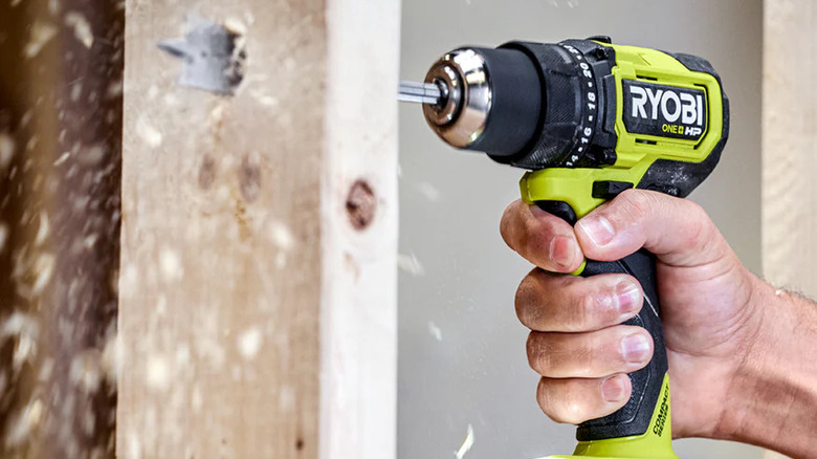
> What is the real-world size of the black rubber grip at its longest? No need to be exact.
11 centimetres or so.
